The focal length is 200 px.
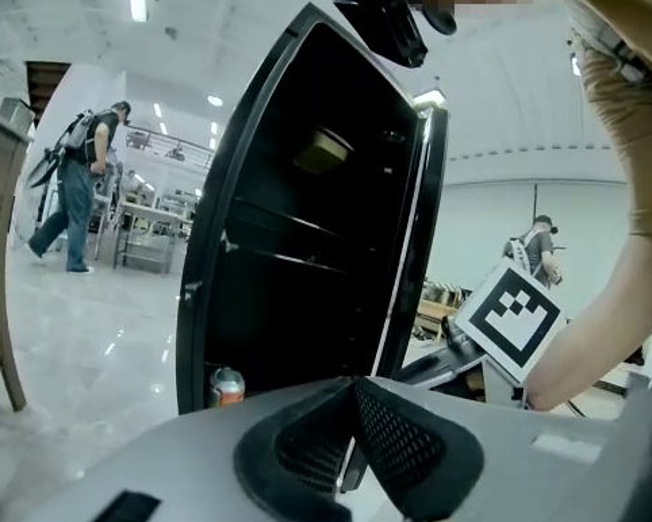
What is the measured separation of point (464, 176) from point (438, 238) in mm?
1192

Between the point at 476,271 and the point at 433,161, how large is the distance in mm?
3128

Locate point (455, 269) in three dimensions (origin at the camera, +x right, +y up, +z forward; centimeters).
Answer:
(215.9, -12.9, 300.1)

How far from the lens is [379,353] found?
409 millimetres

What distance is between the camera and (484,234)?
2651 mm

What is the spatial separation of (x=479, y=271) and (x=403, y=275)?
10.328ft

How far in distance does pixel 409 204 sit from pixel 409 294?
0.197m

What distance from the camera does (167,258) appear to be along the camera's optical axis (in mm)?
2470

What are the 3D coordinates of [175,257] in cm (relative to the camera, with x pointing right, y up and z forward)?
(-213.8, 7.1, 260.9)

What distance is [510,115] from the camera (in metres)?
1.603

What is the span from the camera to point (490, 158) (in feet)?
8.065

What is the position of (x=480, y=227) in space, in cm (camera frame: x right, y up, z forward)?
(246.9, 57.6, 271.3)

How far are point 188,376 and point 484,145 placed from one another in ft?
12.486

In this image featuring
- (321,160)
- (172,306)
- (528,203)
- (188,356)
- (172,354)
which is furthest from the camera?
(528,203)

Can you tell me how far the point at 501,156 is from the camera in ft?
7.548

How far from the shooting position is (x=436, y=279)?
326.6cm

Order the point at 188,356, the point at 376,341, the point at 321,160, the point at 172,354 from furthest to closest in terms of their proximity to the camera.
the point at 172,354 > the point at 321,160 > the point at 376,341 > the point at 188,356

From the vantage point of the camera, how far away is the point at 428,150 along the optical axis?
417 millimetres

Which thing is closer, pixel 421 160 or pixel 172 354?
pixel 421 160

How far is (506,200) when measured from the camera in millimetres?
2392

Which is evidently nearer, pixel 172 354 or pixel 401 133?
pixel 401 133

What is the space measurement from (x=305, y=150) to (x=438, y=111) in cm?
36.4

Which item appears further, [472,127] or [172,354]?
[472,127]
